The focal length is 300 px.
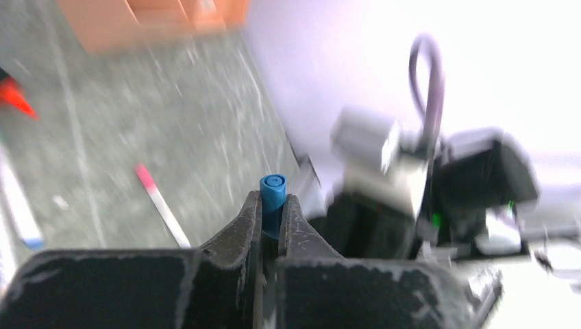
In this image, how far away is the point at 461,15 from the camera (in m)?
0.54

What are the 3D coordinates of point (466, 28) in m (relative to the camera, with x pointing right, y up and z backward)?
(0.327, 0.256, -0.542)

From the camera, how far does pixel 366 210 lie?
209 mm

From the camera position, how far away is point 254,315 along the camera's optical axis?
0.227 feet

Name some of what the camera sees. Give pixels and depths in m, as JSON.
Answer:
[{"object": "blue cap", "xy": [273, 190], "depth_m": 0.127}]

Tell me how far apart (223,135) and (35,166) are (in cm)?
27.5

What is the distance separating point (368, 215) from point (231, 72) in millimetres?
457

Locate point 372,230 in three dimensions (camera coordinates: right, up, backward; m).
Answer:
(0.058, -0.045, -0.208)

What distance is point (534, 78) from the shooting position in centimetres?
54.3

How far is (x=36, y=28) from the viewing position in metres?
0.29

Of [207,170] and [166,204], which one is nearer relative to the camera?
[166,204]

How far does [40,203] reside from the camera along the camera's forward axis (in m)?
0.26

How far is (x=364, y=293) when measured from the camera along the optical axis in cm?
3.2

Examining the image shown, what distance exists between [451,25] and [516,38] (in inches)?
4.46

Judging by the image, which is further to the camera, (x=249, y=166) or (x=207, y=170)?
(x=249, y=166)

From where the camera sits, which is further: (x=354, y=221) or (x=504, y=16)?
(x=504, y=16)

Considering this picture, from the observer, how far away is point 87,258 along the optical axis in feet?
0.11

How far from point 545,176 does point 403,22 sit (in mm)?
441
